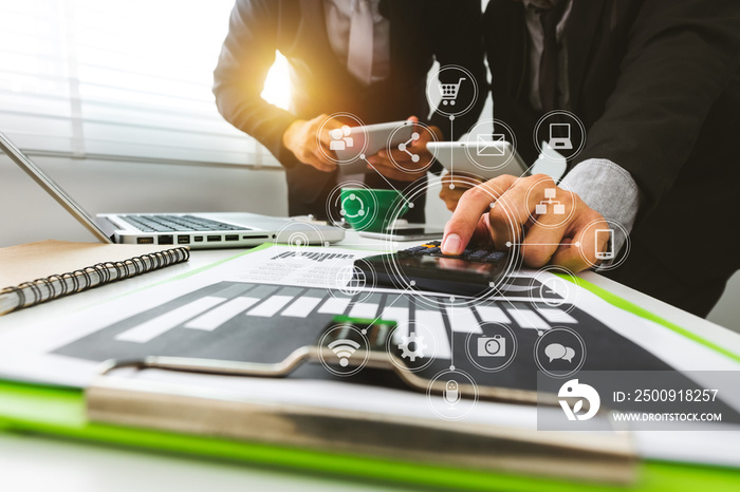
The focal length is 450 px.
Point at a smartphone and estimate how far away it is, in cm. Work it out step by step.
Position in the image: (406, 233)
Edge pixels: (359, 234), (443, 232)
Apparent size = sqrt((443 - 359)^2 + (234 - 232)^2) = 84 px
True size: about 12.2 cm
Depth = focal length * true size / apparent size = 450 * 12.2 / 84 = 65.4 cm
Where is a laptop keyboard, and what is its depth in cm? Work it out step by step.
Position in the image: (177, 224)
Edge pixels: (121, 218), (248, 228)
Apparent size = sqrt((248 - 121)^2 + (228 - 218)^2) = 127 px
True size: about 16.2 cm
Depth = focal length * true size / apparent size = 450 * 16.2 / 127 = 57.4 cm
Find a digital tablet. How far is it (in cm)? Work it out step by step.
Position in the image: (479, 157)
Edge pixels: (427, 148), (528, 166)
Apparent size = sqrt((528 - 427)^2 + (166 - 148)^2) = 103 px
True size: about 11.7 cm
Depth = focal length * true size / apparent size = 450 * 11.7 / 103 = 51.1 cm
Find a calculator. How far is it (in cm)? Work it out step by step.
Position in the image: (438, 269)
Edge pixels: (355, 268), (507, 269)
Apparent size = sqrt((507 - 355)^2 + (269 - 268)^2) = 152 px
True size: about 11.6 cm
Depth = focal length * true size / apparent size = 450 * 11.6 / 152 = 34.3 cm
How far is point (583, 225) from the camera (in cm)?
41.2
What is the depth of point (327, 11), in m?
0.85
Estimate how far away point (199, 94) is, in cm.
92.2
